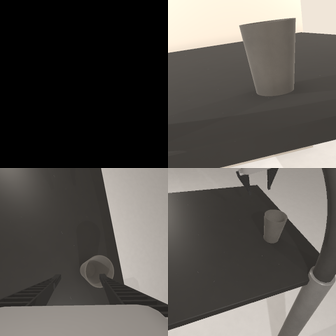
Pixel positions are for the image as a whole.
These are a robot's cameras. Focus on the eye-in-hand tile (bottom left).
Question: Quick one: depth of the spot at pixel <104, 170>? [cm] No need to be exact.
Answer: 138 cm

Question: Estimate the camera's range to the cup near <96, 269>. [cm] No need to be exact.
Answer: 36 cm

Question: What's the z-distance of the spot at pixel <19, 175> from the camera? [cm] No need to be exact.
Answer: 36 cm

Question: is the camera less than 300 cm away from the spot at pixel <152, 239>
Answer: Yes

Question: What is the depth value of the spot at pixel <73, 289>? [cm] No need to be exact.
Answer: 35 cm

